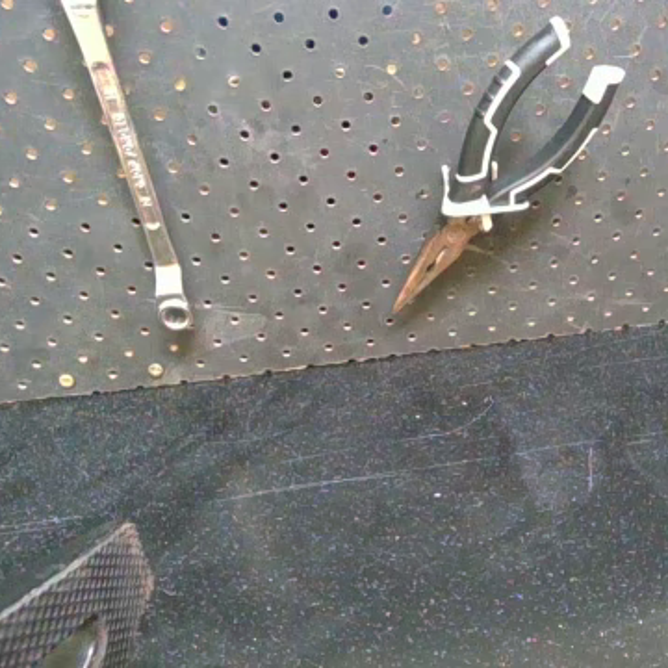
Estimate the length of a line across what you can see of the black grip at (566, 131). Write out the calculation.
Actual size ≈ 8.2 cm
Edge pixels: (503, 206), (620, 70)
Size in pixels = √((620 - 503)² + (206 - 70)²) = 179 px
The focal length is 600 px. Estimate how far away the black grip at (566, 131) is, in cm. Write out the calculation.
Depth = focal length × actual size / size in pixels = 600 × 8.2 / 179 = 27.5 cm
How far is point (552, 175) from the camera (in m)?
0.30
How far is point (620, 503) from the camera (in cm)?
28.0
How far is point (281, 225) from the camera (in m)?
0.33
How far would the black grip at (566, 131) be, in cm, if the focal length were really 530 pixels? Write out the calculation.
Depth = focal length × actual size / size in pixels = 530 × 8.2 / 179 = 24.3 cm
